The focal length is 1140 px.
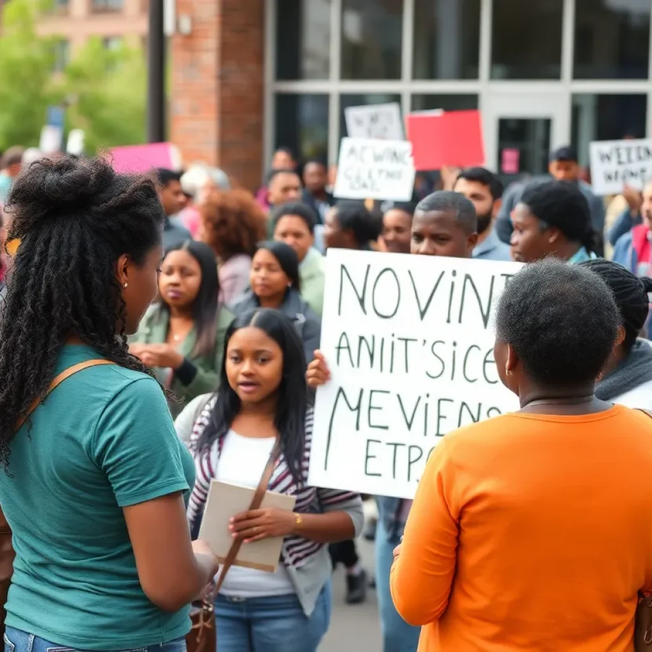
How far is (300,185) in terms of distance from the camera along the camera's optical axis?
1005 centimetres

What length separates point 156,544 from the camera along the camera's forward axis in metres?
2.25

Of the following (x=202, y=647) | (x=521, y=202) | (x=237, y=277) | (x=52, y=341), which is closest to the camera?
(x=52, y=341)

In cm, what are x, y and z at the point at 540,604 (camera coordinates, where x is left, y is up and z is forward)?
(-42, -54, 223)

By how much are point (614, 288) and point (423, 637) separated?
1083 mm

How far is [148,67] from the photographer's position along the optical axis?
1084cm

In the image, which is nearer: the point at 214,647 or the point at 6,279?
the point at 6,279

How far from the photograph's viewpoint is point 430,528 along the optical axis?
88.0 inches

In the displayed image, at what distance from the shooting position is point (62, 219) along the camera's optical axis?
2328mm

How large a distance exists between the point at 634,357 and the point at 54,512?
1.54 meters

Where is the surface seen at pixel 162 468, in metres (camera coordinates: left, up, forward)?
(0.32, -0.28, 2.23)

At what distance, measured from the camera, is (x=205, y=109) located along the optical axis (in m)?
13.7

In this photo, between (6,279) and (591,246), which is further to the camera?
(591,246)

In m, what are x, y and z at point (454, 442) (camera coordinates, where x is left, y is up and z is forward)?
(-0.25, -0.23, 2.23)

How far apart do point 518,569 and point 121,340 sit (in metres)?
0.98

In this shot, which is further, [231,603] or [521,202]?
[521,202]

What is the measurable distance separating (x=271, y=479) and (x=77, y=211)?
5.25 ft

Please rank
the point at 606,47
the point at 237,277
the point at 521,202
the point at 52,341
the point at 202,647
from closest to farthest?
the point at 52,341 < the point at 202,647 < the point at 521,202 < the point at 237,277 < the point at 606,47

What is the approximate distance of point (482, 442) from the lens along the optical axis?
2.21m

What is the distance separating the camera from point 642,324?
3.05m

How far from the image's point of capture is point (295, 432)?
150 inches

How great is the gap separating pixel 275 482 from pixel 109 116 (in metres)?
35.6

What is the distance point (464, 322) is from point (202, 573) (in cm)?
151
